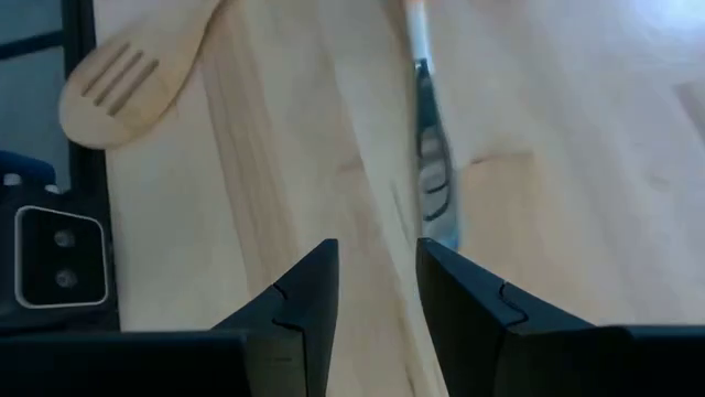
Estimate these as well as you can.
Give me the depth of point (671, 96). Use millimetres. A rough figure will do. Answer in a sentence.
The z-distance from the camera to point (671, 96) is 195 mm.

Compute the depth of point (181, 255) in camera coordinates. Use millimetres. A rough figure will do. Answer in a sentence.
Along the camera's viewing axis, point (181, 255) is 185 mm out.

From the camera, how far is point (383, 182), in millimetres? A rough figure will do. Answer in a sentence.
Point (383, 182) appears at a camera distance of 190 mm.

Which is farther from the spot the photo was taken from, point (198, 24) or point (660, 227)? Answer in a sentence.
Depth comparison of point (198, 24) and point (660, 227): the farther is point (198, 24).

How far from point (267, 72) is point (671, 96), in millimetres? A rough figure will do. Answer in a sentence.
The straight-line distance between point (671, 96) and point (267, 72) is 226 mm.

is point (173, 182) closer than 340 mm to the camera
yes

